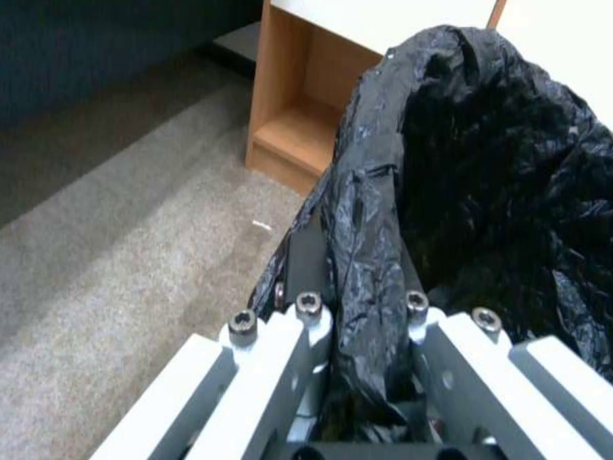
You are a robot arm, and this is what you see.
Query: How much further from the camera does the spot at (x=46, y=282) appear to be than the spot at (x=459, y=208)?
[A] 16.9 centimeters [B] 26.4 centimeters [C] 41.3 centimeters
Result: B
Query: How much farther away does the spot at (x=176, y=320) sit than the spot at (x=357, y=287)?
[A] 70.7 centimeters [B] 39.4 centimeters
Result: B
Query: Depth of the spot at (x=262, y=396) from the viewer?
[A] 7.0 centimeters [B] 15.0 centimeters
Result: A
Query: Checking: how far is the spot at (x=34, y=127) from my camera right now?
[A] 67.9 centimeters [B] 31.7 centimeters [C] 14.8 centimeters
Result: A
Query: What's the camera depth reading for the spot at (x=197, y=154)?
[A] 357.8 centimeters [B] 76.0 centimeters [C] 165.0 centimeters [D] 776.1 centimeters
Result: B
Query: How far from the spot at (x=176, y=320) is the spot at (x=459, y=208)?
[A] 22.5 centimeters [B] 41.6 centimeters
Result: B
